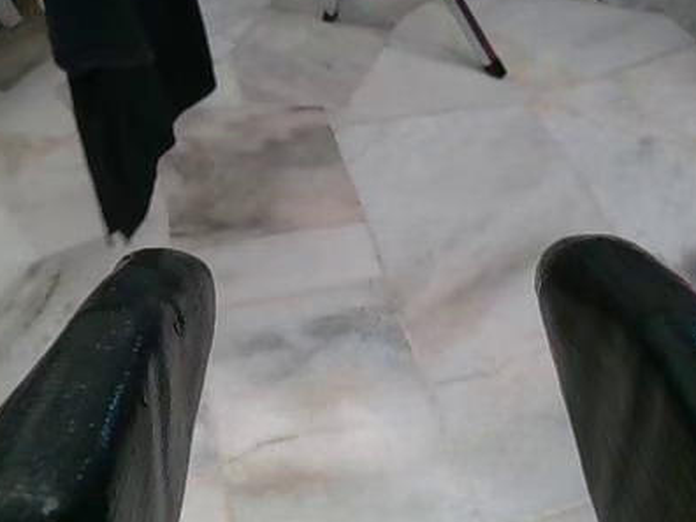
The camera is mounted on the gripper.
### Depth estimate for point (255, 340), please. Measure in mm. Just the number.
957

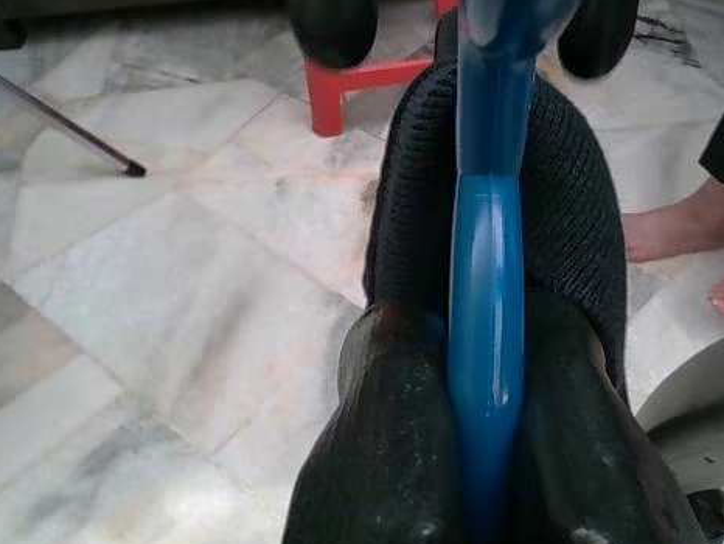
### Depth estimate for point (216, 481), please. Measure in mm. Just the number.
862

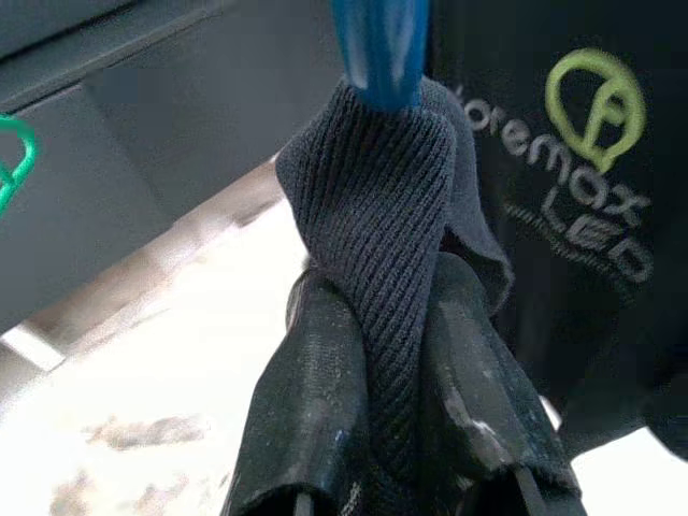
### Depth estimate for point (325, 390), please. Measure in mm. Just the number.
57

